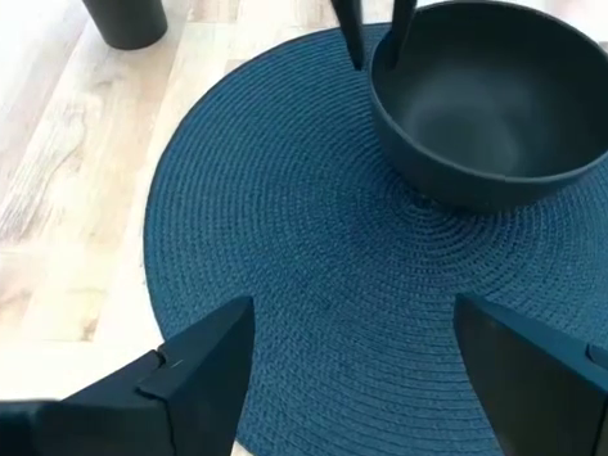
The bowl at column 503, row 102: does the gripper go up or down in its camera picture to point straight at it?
Up
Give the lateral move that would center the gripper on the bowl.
Right: 126 mm
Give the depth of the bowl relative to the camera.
298 mm
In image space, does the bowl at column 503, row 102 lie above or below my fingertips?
Above
